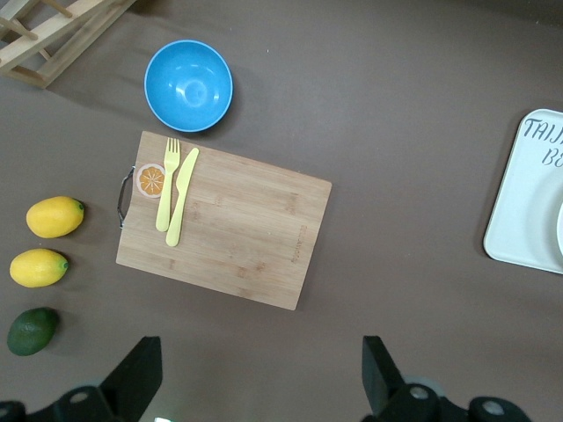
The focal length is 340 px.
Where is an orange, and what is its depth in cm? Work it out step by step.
Position in the image: (151, 173)
Opposite edges: (150, 163), (150, 197)
Size in pixels = 197 - 163 = 34 px
Actual size ≈ 5.6 cm
Depth = focal length * actual size / size in pixels = 340 * 5.6 / 34 = 56.0 cm
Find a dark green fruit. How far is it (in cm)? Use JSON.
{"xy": [32, 330], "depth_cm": 57.7}
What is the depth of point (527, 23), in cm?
55.3
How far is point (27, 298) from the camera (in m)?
0.620
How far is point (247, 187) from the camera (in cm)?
57.7
